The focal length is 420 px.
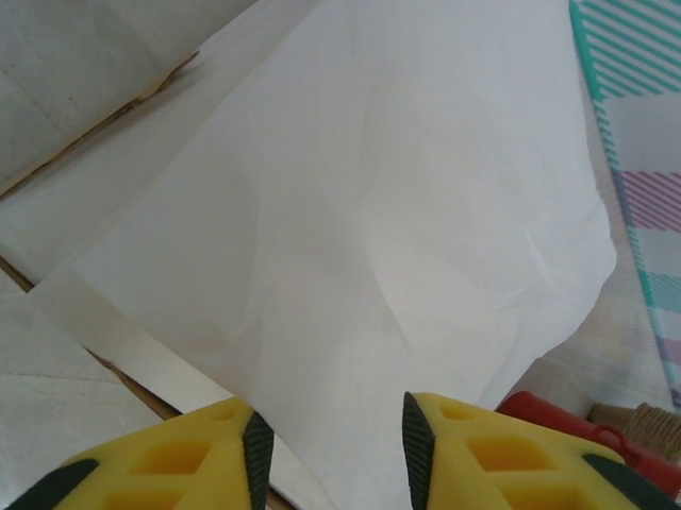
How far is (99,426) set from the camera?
6.06 inches

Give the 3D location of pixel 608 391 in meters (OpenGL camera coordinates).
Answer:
(0.321, -0.159, -0.485)

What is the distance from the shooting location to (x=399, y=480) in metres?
0.167

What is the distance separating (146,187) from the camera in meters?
0.092

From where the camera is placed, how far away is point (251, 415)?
0.077m

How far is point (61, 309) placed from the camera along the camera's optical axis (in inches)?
3.42

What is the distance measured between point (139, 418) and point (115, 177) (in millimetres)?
113

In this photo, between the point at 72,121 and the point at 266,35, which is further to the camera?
the point at 72,121

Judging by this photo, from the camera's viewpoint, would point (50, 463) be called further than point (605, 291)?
No

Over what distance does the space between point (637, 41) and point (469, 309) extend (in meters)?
0.267

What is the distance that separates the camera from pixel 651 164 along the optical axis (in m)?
0.372

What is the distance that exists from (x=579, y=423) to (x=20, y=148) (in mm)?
364

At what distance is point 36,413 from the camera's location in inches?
5.55

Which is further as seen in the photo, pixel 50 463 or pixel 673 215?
pixel 673 215

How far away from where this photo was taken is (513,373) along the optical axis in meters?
0.202

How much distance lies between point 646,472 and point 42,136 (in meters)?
0.361

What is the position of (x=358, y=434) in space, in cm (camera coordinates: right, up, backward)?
(0.9, -6.5, -15.2)
